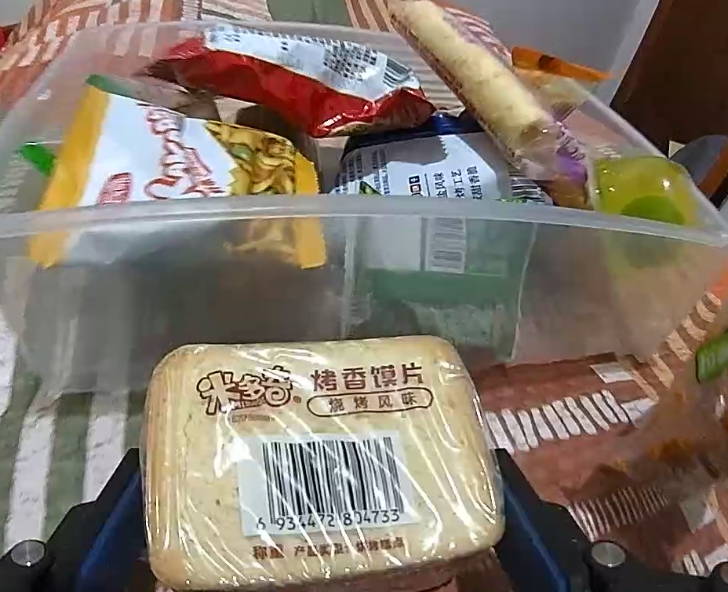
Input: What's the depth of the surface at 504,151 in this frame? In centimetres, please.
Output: About 17.0 centimeters
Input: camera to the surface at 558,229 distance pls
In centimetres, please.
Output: About 11.9 centimeters
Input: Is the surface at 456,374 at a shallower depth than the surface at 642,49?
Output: Yes
